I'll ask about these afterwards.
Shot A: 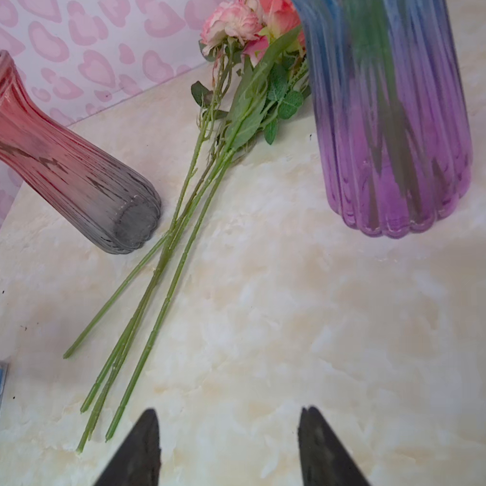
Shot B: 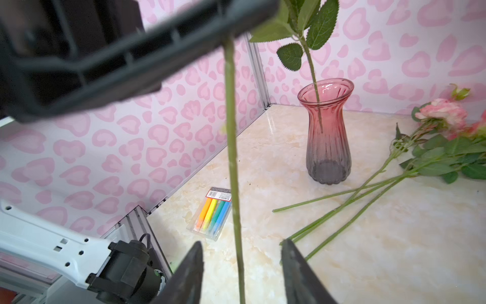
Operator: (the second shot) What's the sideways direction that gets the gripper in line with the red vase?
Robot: Right
